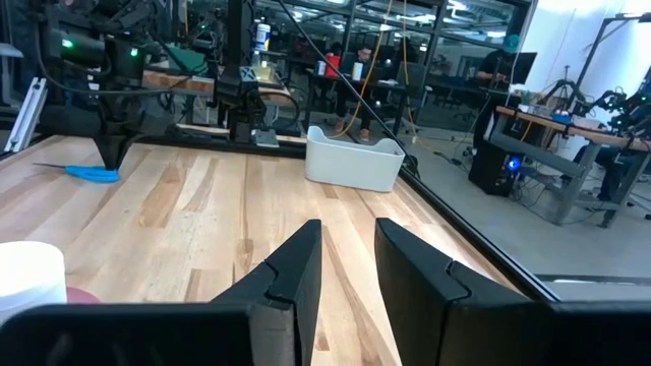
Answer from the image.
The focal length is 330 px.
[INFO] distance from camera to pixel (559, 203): 2.97 metres
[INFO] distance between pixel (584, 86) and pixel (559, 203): 1.56 metres
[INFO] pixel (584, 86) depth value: 3.58 metres
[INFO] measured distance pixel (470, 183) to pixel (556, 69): 1.69 metres
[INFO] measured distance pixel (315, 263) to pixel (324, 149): 0.55 metres
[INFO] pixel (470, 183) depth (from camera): 3.71 metres
